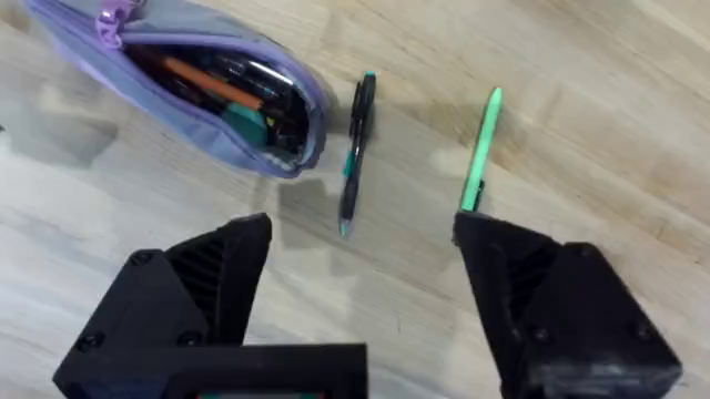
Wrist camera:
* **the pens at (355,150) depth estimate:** 0.355 m.
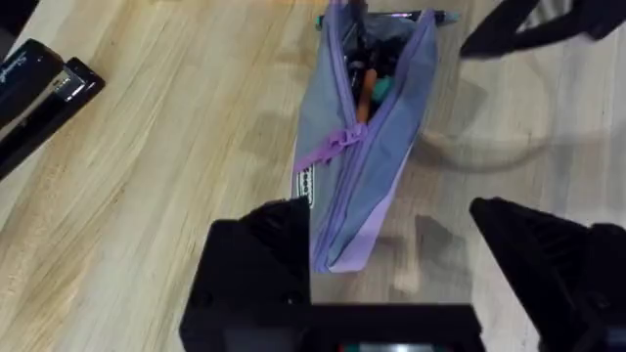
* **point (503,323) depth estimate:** 0.293 m.
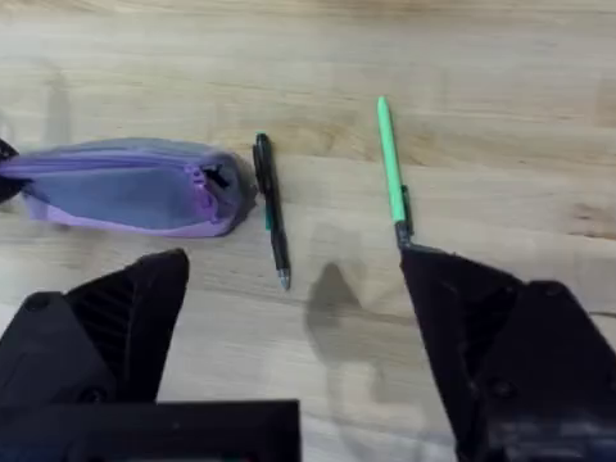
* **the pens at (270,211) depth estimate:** 0.423 m.
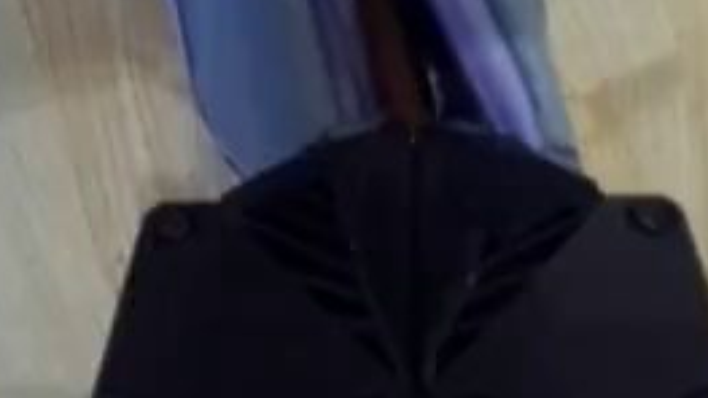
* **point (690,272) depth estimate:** 0.149 m.
